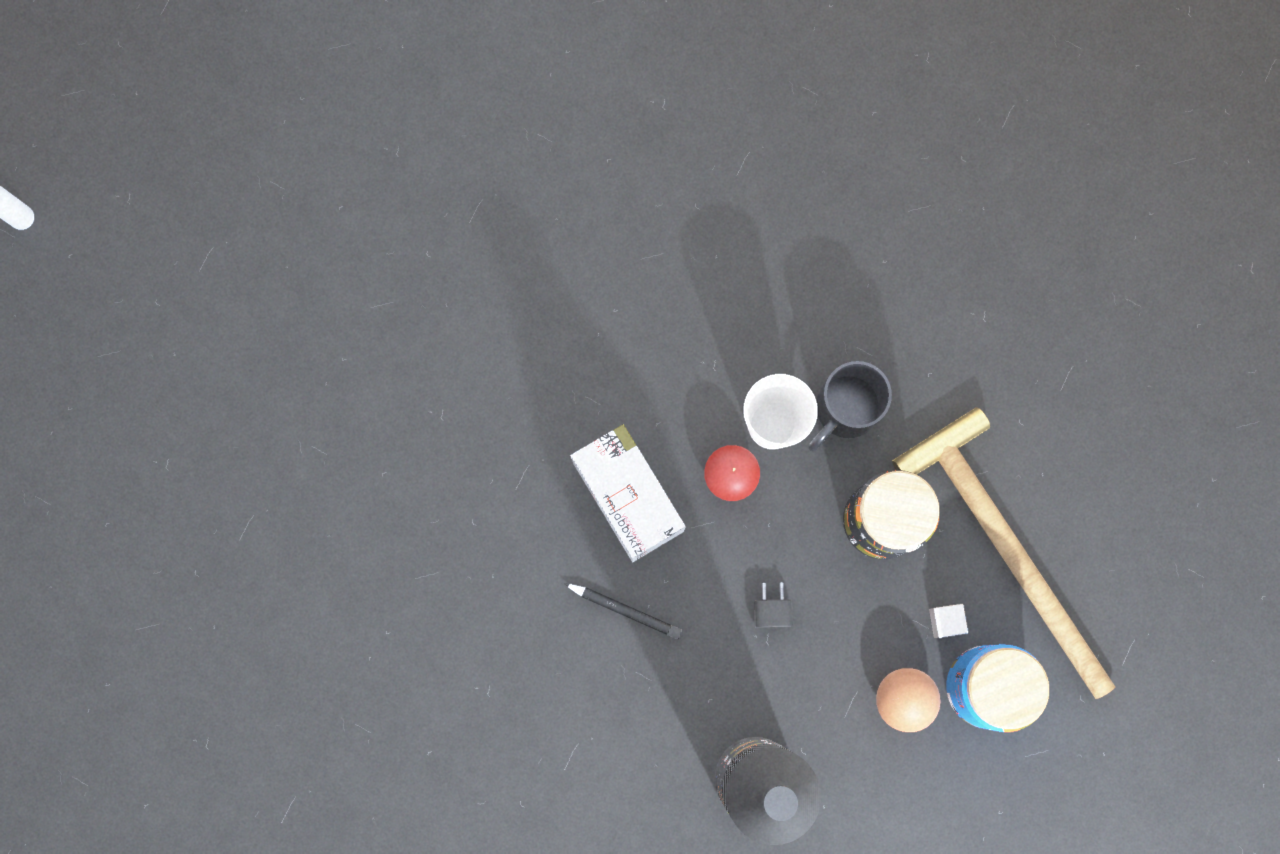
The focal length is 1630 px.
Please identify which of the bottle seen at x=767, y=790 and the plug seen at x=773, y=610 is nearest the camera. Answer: The bottle.
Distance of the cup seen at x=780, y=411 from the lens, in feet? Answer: ~5.9 feet.
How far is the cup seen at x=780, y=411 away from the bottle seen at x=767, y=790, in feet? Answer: ~1.6 feet.
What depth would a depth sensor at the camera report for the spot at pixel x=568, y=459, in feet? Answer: ~5.9 feet.
